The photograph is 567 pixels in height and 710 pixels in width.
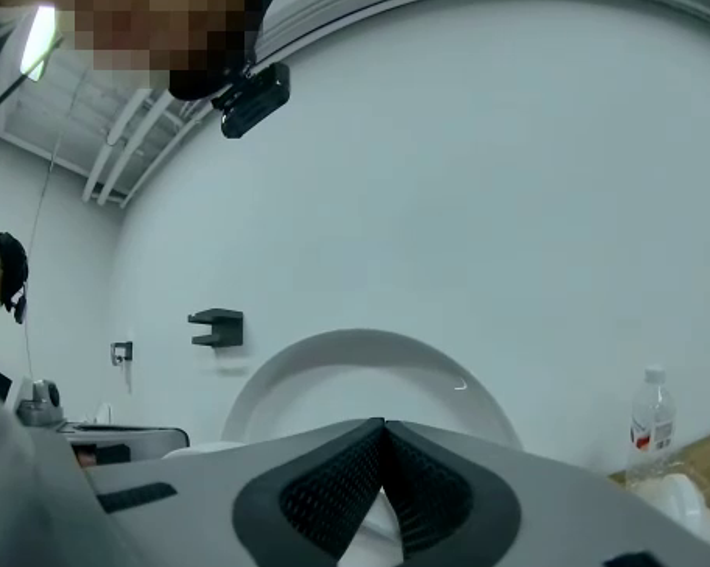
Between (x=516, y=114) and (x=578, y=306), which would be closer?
(x=578, y=306)

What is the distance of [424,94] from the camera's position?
1.991ft

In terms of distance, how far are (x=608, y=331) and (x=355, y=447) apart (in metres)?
0.490

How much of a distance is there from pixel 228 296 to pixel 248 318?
13.7 centimetres

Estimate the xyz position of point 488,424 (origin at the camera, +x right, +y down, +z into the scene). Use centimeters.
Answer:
(11.5, 12.3, 16.3)

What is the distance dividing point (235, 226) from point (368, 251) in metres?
0.552

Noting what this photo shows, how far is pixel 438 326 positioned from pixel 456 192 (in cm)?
30.0

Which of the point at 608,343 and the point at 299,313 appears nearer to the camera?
the point at 608,343

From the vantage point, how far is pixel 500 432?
0.150 meters

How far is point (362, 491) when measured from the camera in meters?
0.077

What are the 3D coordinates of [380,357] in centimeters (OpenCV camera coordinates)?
(2.6, 7.6, 23.3)

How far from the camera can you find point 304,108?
85.4cm

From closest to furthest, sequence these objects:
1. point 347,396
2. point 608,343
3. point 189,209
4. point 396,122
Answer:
point 347,396 < point 608,343 < point 396,122 < point 189,209

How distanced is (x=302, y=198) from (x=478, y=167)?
484 mm

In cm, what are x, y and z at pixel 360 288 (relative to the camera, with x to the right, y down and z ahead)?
(1.2, 1.2, 52.5)

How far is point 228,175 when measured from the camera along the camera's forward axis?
3.166ft

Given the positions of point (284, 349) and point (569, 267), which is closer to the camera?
point (284, 349)

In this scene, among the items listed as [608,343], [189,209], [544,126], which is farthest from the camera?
[189,209]

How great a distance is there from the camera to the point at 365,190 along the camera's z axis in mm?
593

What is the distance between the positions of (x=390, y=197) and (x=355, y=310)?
0.285 metres

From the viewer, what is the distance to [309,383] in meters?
0.259

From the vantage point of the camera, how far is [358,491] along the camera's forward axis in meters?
0.075

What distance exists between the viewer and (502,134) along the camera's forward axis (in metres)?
0.465
